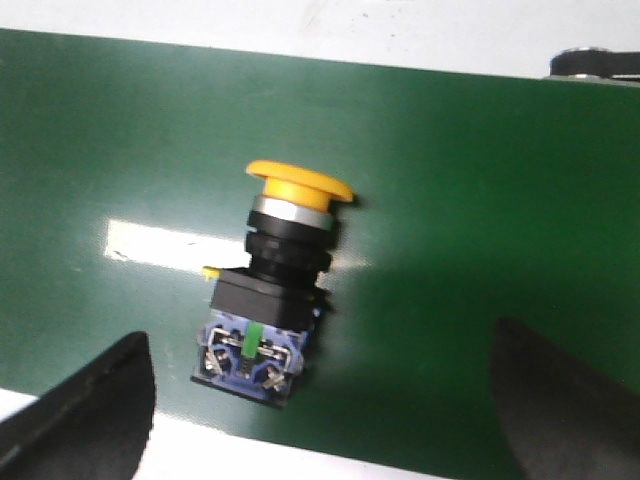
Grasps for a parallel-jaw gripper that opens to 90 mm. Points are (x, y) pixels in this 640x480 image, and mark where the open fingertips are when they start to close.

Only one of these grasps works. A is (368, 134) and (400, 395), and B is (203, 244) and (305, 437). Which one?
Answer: B

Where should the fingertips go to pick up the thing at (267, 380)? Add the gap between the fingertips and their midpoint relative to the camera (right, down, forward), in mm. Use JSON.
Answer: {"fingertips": [[210, 259], [356, 299]], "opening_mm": 53, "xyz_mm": [-14, 17, 169]}

